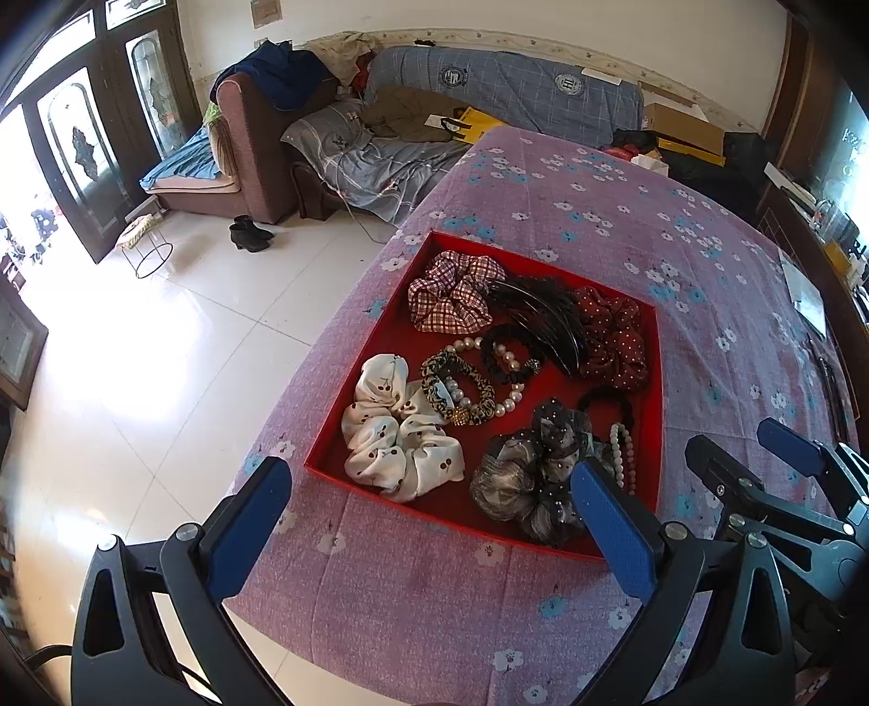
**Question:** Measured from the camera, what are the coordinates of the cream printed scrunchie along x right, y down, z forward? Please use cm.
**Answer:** -1.5, 5.8, 20.1

